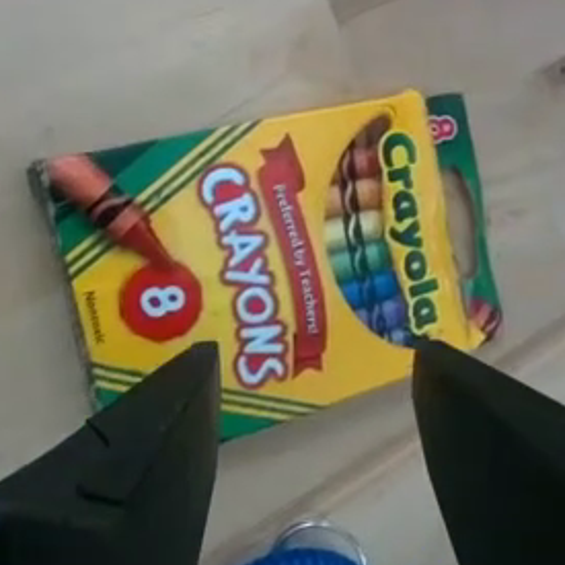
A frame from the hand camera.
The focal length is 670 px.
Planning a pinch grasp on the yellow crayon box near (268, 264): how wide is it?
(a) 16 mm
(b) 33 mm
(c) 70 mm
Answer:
c
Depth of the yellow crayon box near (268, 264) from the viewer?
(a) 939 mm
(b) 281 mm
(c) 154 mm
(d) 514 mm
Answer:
c
